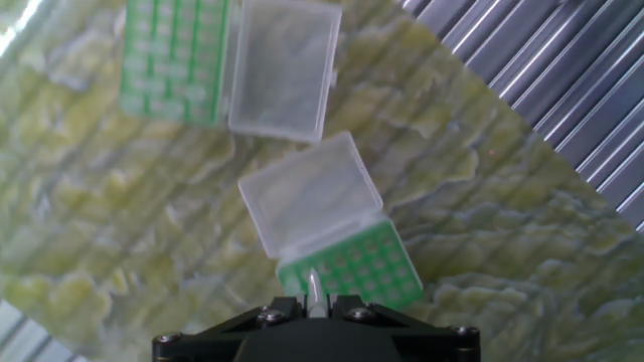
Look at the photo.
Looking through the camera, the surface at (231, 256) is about 0.580 m away.
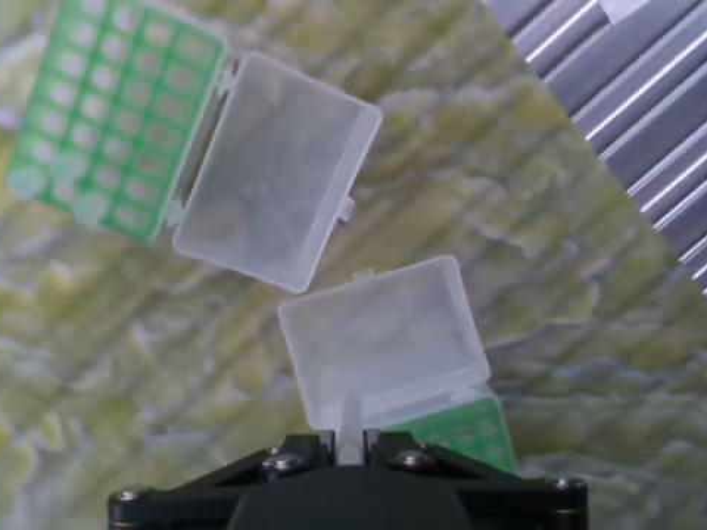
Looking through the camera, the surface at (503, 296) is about 0.564 m away.
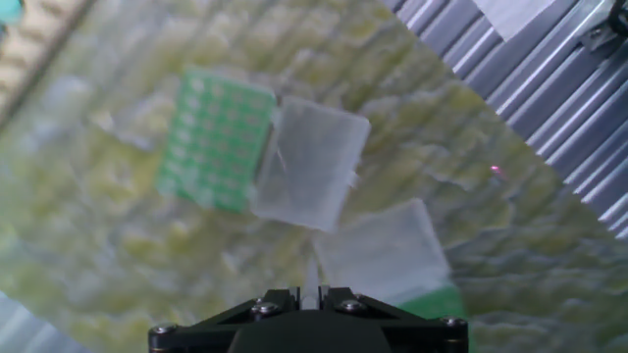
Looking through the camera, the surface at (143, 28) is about 0.517 m away.
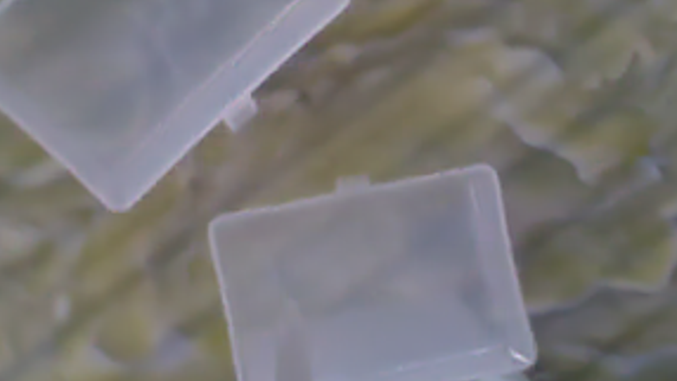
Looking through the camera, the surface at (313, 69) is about 0.534 m away.
